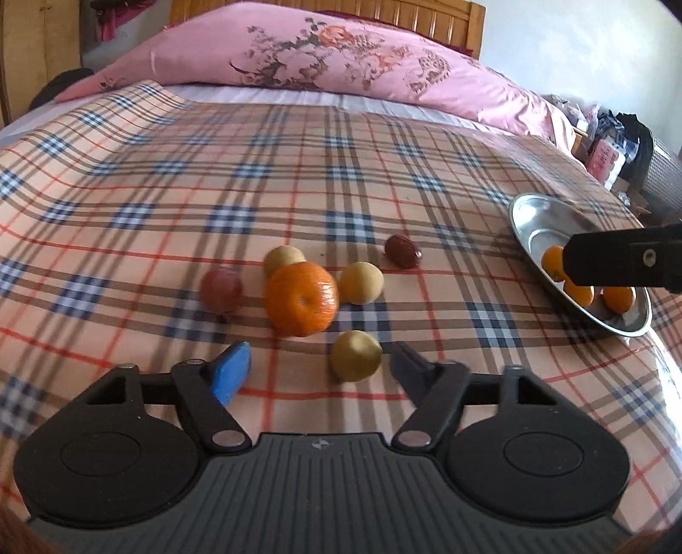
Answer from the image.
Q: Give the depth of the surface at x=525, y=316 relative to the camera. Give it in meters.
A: 0.209 m or so.
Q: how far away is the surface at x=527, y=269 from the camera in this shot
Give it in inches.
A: Close to 10.0 in.
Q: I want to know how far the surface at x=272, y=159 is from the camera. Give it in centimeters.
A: Roughly 35.9 cm from the viewpoint.
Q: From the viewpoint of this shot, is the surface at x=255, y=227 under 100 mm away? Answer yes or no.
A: no
